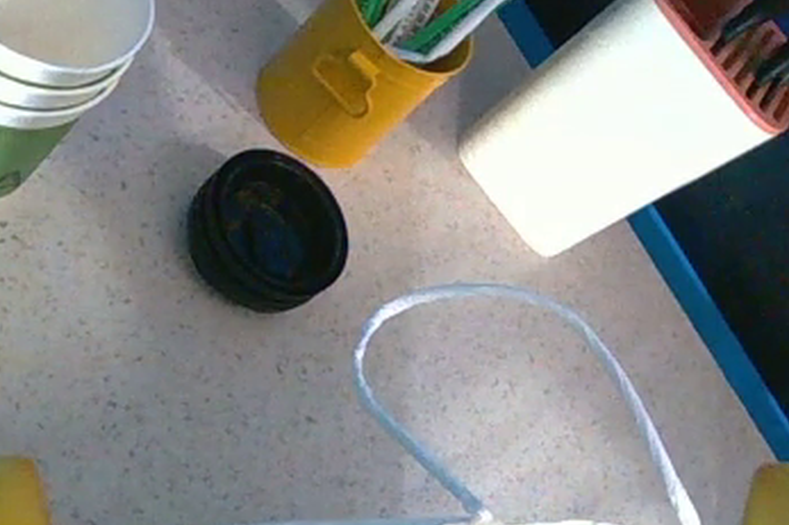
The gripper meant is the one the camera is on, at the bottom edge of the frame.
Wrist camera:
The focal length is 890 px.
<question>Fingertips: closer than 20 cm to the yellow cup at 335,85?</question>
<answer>nope</answer>
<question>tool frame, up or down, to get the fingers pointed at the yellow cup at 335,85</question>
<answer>down</answer>
